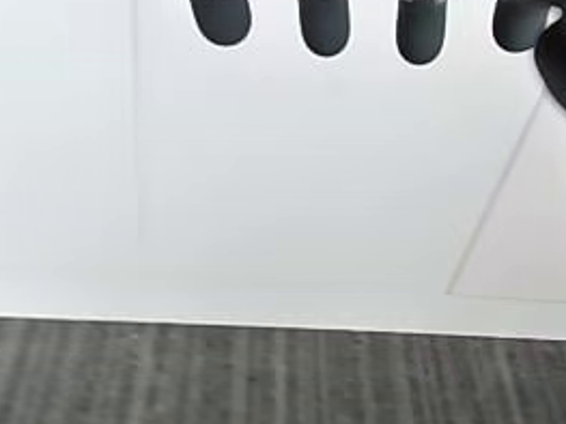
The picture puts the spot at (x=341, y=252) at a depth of 82 cm.
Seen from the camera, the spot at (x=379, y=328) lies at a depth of 92 cm.
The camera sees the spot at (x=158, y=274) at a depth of 86 cm.
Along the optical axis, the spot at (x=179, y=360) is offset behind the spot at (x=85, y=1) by 27 cm.
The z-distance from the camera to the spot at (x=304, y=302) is 89 cm.
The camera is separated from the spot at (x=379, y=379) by 87 cm.
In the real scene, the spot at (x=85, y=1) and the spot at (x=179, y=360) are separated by 45 cm, point to point.
